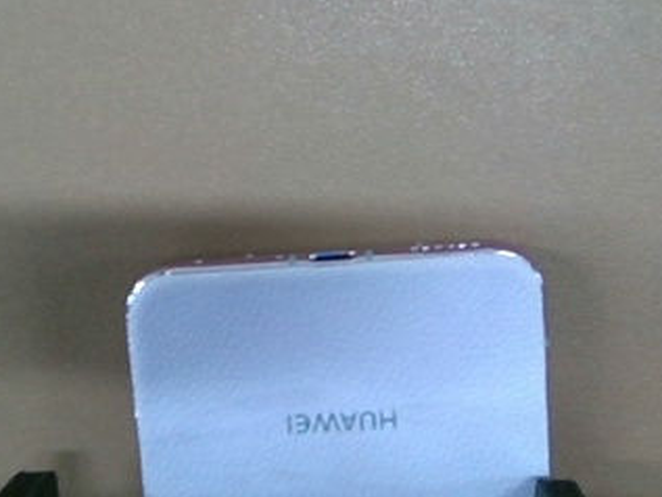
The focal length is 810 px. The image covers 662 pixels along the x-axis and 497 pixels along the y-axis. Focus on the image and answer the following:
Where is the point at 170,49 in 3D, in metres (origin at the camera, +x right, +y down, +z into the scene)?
(-0.030, -0.037, 0.147)

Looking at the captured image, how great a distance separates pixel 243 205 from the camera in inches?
5.97

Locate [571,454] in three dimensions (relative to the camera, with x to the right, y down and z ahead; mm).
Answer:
(47, 40, 159)

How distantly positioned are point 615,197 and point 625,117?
0.049 feet

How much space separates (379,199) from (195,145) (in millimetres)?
36

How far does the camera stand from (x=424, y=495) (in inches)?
5.70

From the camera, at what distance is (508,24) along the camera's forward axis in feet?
0.478

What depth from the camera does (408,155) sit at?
0.150m

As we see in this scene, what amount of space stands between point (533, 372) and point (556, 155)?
1.59 inches

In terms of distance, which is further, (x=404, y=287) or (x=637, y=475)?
(x=637, y=475)

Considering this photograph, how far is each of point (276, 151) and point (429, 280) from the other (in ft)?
0.123

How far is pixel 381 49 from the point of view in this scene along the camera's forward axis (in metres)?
0.147

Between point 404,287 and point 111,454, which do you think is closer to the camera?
point 404,287

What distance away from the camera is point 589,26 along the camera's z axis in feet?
0.478

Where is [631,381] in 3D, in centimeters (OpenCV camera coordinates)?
(5.8, 2.5, 15.6)

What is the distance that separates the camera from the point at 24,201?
0.152 meters

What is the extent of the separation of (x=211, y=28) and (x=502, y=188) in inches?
2.42

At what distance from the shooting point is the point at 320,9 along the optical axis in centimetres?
14.6

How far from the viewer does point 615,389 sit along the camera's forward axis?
0.157m
